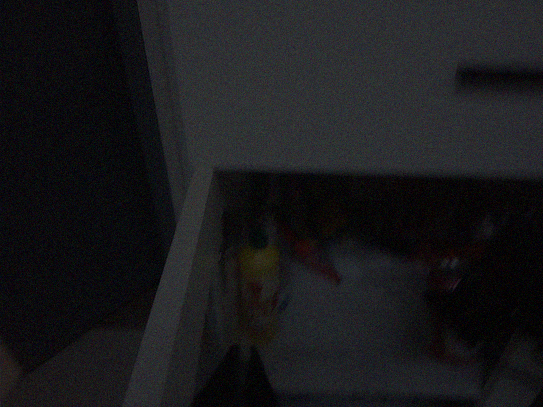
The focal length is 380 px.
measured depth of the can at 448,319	43.4 cm
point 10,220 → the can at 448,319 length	106.6 cm
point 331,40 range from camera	29.3 cm
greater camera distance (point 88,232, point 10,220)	point 88,232
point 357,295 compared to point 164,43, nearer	point 164,43
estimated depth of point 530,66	28.9 cm
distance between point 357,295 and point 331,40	58.0 cm
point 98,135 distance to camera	110.1 cm
